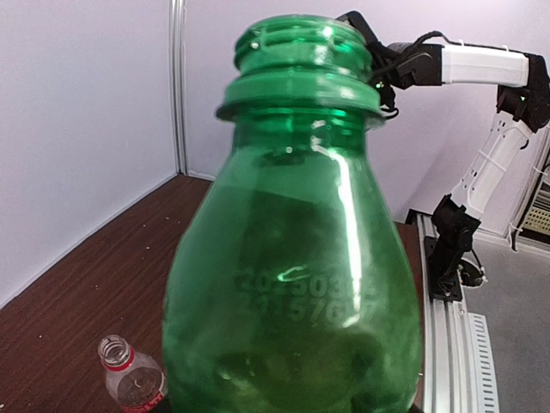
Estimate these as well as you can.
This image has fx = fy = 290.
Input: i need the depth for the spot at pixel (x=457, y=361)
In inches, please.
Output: 13.8
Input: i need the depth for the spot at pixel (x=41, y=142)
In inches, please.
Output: 16.4
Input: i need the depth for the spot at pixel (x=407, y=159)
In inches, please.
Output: 26.5
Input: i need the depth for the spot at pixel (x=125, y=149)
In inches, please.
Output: 25.6
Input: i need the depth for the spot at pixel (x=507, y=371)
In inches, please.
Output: 12.7
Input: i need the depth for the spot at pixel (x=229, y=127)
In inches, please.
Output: 30.8
